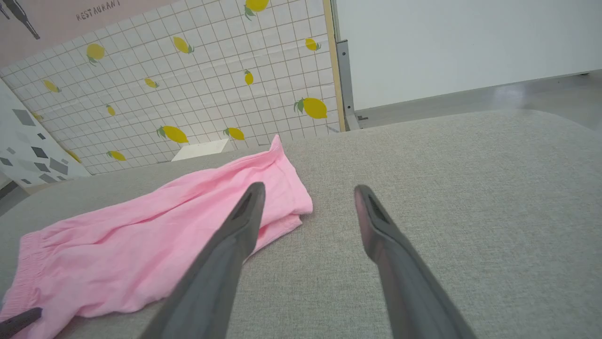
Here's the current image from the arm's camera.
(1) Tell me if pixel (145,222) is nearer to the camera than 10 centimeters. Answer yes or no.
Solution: no
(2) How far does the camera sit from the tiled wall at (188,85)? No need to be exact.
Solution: 84 centimeters
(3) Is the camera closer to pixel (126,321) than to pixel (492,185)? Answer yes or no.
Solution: yes
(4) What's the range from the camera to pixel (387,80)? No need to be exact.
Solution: 95 centimeters
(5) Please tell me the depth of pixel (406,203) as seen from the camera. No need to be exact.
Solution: 23 centimeters
